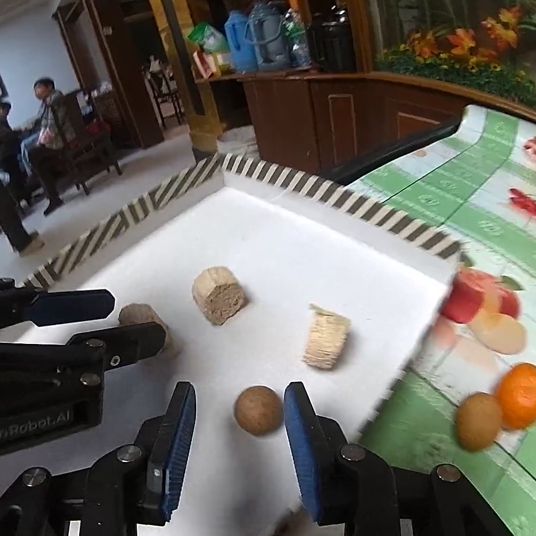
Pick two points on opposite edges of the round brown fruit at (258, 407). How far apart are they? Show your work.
Physical size: about 2.4 cm
Opposite edges: (258, 385), (258, 437)
Size in the image = 437 - 385 = 52 px
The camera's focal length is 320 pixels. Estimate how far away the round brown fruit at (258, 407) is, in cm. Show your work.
Depth = focal length * physical size / size in the image = 320 * 2.4 / 52 = 14.8 cm
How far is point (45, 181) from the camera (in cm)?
246.2
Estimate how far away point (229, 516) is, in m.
0.121
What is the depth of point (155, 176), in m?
2.426
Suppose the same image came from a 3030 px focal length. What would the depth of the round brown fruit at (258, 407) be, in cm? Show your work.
Depth = focal length * physical size / size in the image = 3030 * 2.4 / 52 = 139.8 cm
